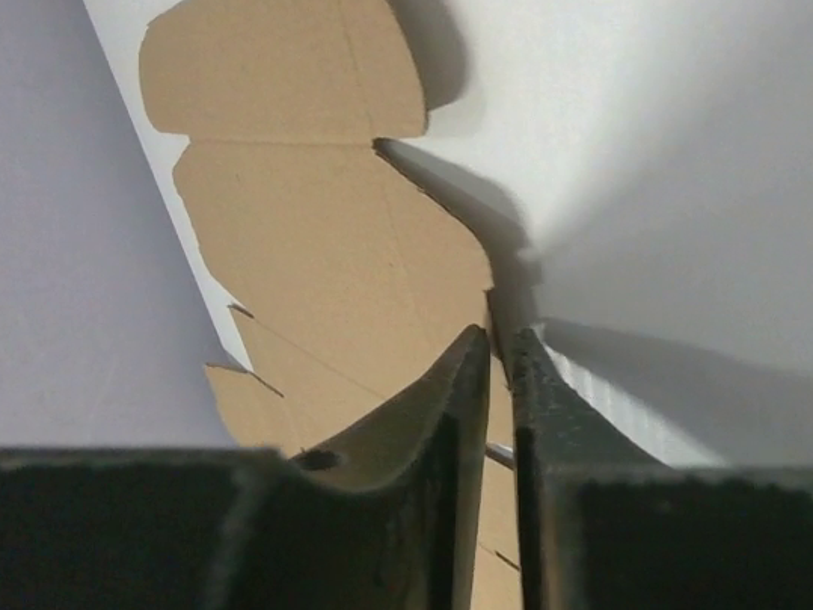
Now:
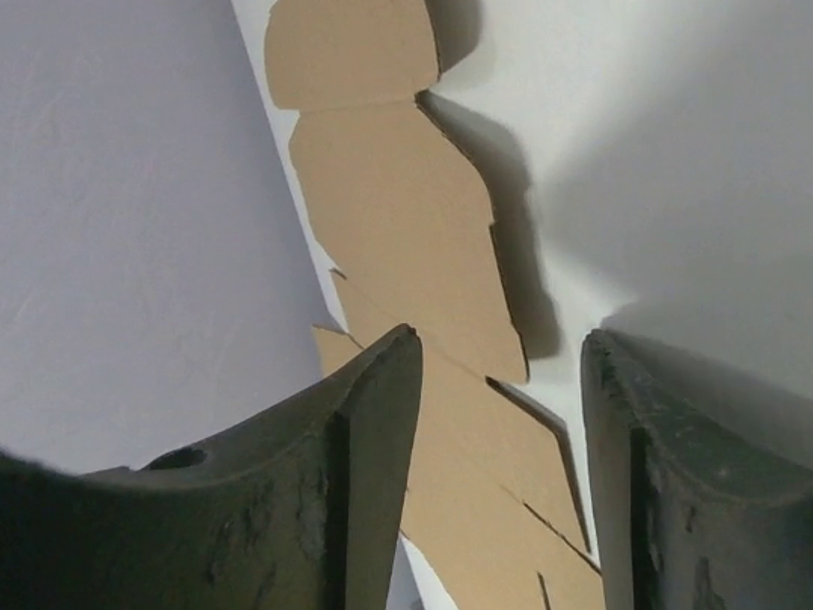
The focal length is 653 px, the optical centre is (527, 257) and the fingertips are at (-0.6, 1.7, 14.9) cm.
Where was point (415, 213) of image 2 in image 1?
[362, 258]
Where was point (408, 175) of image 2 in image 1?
[354, 219]
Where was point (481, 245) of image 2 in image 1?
[469, 307]
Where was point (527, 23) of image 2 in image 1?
[533, 78]
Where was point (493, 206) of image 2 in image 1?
[492, 270]
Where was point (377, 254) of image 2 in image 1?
[304, 297]
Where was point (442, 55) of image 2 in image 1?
[428, 105]
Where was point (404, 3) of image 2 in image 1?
[368, 43]
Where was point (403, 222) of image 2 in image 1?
[344, 266]
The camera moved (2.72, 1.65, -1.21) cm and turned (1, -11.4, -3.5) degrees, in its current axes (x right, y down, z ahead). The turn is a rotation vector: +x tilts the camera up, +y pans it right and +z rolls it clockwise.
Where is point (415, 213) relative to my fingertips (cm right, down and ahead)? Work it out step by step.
Match in image 1: (362, 258)
Lens distortion: small
Without the rotation = (362, 258) rotated by (-1, 11.4, 3.5) degrees = (495, 263)
Shift in x = 495 − 415 = 80 px
Pixels from centre = 495 − 527 = -32 px
Depth = (focal length × move right − pixels from centre × move ahead) / shift = (653 × 2.72 − (-32) × (-1.21)) / 80 = (1776.16 − 38.72) / 80 = 1737.44 / 80 = 21.7 cm
Right of the camera = (x − centre x) × depth / focal length = (415 − 527) × 21.7 / 653 = -3.7 cm
Down from the camera = (y − centre y) × depth / focal length = (213 − 257) × 21.7 / 653 = -1.5 cm
From the fingertips = (right, down, depth) − fingertips = (-3.7, -1.5, 21.7) − (-0.6, 1.7, 14.9) = (-3.1, -3.2, 6.8) cm
If I closed now, would that point be between the fingertips? no
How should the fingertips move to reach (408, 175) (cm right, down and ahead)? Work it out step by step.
Match in image 1: (354, 219)
Lens distortion: small
Without the rotation = (354, 219) rotated by (-1, 11.4, 3.5) degrees = (490, 225)
Shift in x = 490 − 408 = 82 px
Pixels from centre = 490 − 527 = -37 px
Depth = (focal length × move right − pixels from centre × move ahead) / shift = (653 × 2.72 − (-37) × (-1.21)) / 82 = (1776.16 − 44.77) / 82 = 1731.39 / 82 = 21.1 cm
Right of the camera = (x − centre x) × depth / focal length = (408 − 527) × 21.1 / 653 = -3.8 cm
Down from the camera = (y − centre y) × depth / focal length = (175 − 257) × 21.1 / 653 = -2.6 cm
From the fingertips = (right, down, depth) − fingertips = (-3.8, -2.6, 21.1) − (-0.6, 1.7, 14.9) = (-3.2, -4.3, 6.2) cm
If I closed now, would that point be between the fingertips? no
